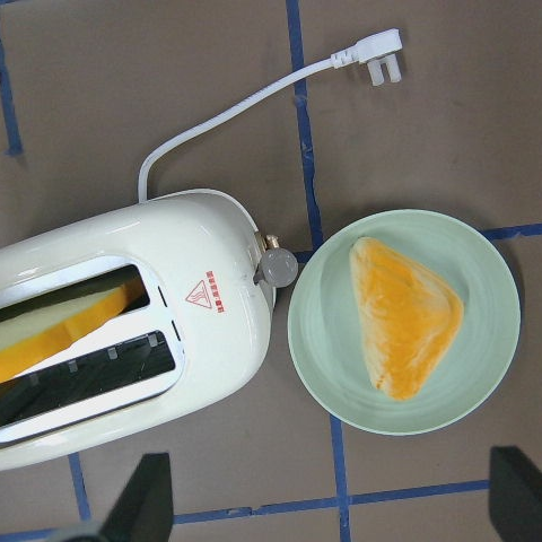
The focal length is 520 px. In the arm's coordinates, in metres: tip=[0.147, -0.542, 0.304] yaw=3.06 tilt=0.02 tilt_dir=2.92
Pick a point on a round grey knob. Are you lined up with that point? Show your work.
Round grey knob: at (277, 270)
Where the gripper would land: (297, 306)
Offset right in the image ~ -0.015 m
Offset up in the image ~ 0.042 m
Image right, in the arm's axes = (cos(yaw), sin(yaw)) = (cos(3.06), sin(3.06)) = (-0.997, 0.082)
Image up, in the arm's axes = (-sin(yaw), cos(yaw)) = (-0.082, -0.997)
Move = offset right * image right + offset up * image up = -0.015 * (-0.997, 0.082) + 0.042 * (-0.082, -0.997) = (0.012, -0.043) m
Target = tip + move = (0.147, -0.542) + (0.012, -0.043) = (0.159, -0.585) m
Distance to move = sqrt(0.012**2 + (-0.043)**2) = 0.045 m
Lined up (within 0.02 m)? 0.045 >= 0.02, so no
